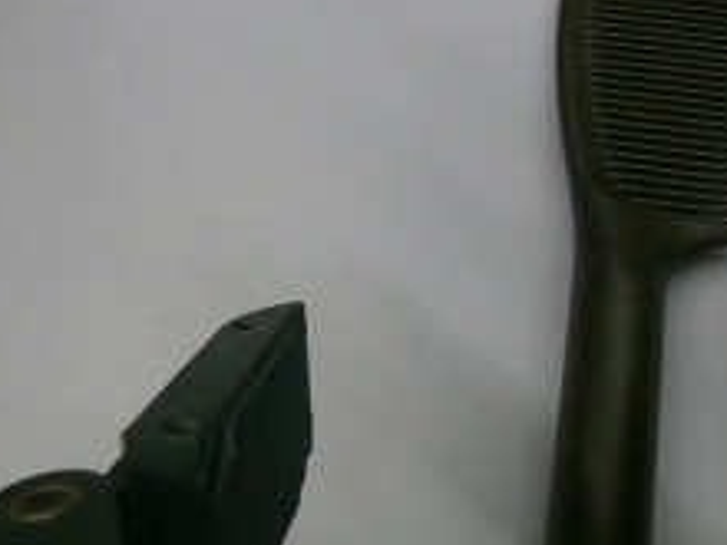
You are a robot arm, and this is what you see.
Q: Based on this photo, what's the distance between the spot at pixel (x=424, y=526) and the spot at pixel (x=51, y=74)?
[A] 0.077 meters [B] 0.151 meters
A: [B]
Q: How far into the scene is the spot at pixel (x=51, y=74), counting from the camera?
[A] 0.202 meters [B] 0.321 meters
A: [A]
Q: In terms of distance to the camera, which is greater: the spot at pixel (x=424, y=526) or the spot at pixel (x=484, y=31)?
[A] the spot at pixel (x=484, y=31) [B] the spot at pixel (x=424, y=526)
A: [A]
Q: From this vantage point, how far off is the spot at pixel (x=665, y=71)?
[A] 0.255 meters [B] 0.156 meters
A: [B]
